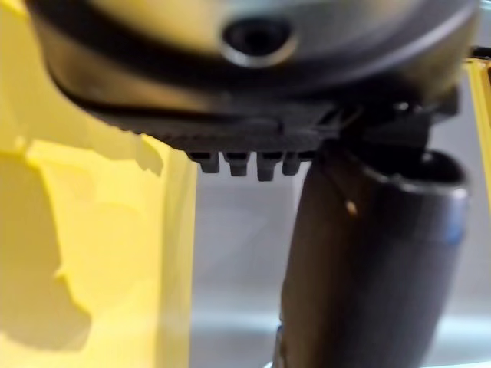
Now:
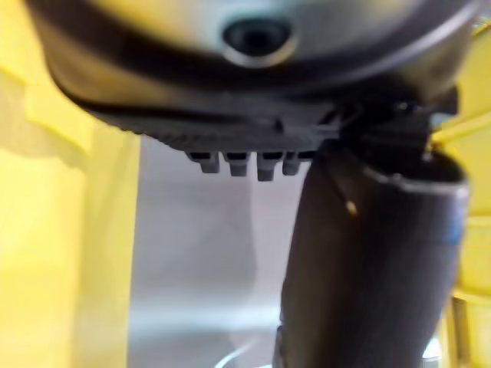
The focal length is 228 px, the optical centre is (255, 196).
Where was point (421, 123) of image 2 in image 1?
on the gripper
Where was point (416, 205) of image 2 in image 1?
on the gripper
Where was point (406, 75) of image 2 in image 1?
on the gripper
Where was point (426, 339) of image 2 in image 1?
on the gripper
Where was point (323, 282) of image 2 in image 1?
on the gripper
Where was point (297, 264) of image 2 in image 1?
on the gripper
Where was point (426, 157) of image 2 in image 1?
on the gripper
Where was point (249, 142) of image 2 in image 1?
on the gripper
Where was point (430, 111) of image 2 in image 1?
on the gripper
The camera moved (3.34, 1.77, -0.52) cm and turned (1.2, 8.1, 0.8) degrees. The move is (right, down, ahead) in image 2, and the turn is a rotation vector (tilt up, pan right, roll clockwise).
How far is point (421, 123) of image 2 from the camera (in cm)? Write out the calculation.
Match in image 1: it moves with the camera, so can't triangulate
Depth by eye ≈ 4.7 cm
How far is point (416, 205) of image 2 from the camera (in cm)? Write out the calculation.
Match in image 1: it moves with the camera, so can't triangulate
Depth by eye ≈ 3.8 cm
